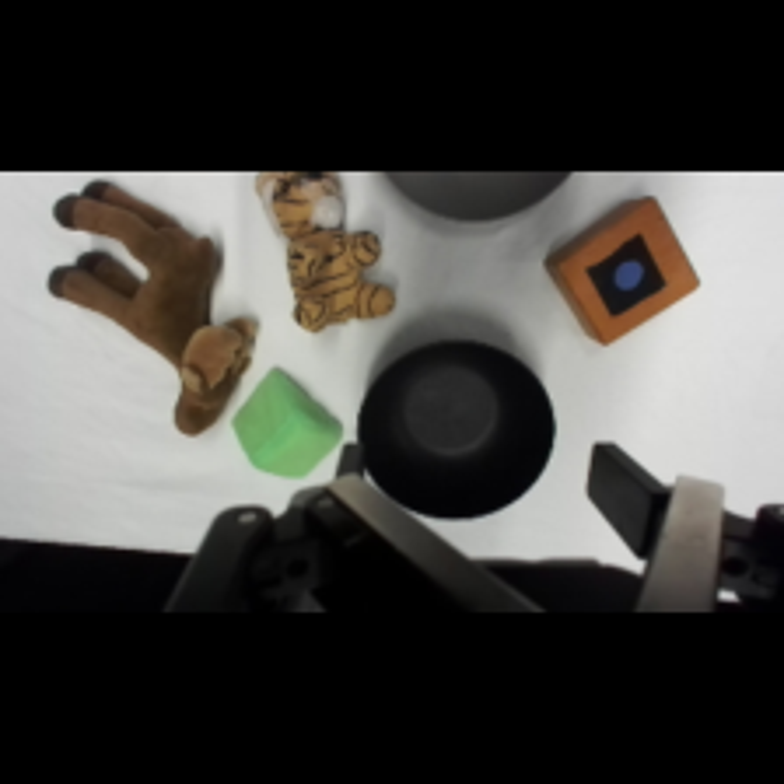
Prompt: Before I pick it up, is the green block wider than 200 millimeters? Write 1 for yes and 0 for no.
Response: 0

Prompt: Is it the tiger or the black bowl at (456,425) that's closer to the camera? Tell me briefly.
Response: The tiger is nearer the lens.

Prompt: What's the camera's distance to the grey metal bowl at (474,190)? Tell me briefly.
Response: Around 364 millimeters.

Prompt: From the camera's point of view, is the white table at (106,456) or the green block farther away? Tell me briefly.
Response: The white table sits farther back.

